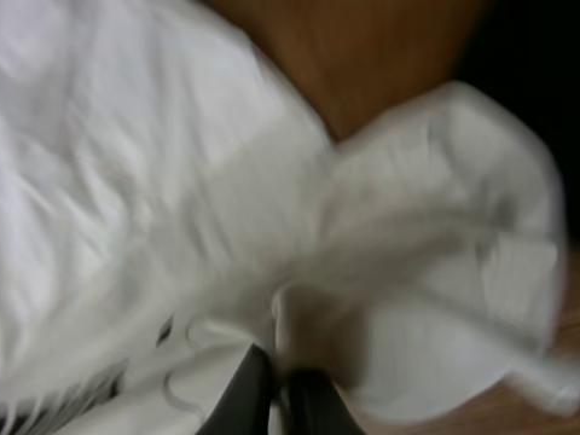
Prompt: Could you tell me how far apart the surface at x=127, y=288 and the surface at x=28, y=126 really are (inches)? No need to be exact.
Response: approximately 7 in

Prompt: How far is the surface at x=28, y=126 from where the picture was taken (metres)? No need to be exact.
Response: approximately 0.35 m

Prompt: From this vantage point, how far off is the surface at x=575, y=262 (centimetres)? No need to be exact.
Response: approximately 21 cm

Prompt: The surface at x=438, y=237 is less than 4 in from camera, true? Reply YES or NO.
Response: NO

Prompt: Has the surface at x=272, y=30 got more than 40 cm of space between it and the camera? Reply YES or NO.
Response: NO

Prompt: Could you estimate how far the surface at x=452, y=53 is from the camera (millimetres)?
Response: approximately 220 mm

